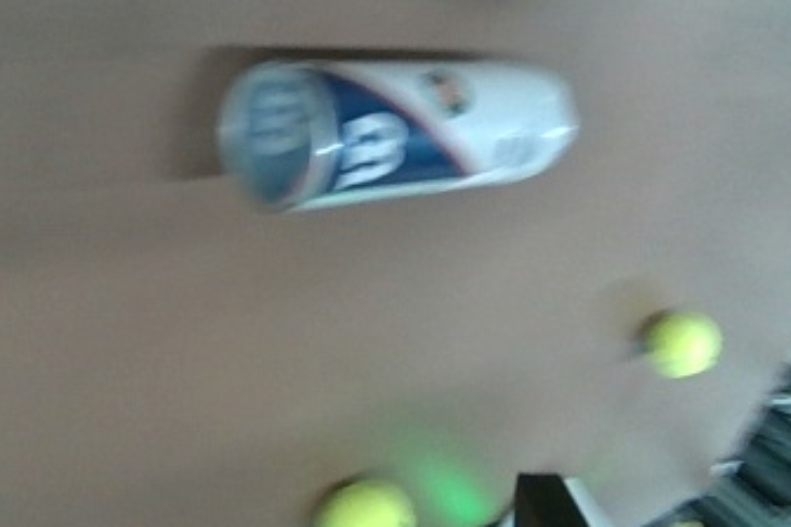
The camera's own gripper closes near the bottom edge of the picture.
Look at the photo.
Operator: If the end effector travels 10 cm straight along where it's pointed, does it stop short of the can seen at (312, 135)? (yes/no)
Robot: Yes.
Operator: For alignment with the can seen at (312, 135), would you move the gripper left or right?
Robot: Right.
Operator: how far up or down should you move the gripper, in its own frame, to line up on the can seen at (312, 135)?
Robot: Up: 5.7 cm.
